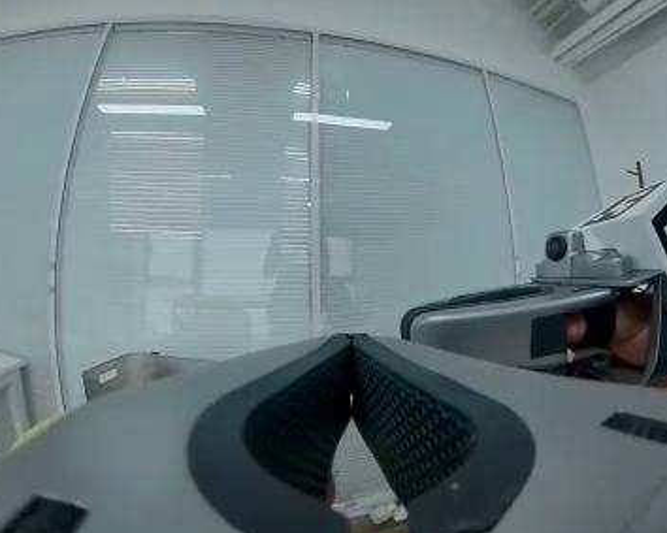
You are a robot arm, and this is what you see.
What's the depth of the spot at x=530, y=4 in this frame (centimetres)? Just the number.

149

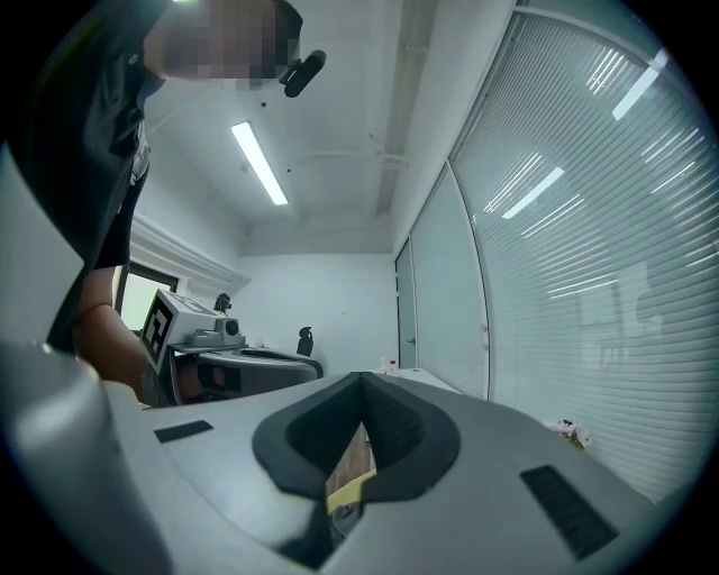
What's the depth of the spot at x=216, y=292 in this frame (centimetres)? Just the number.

255

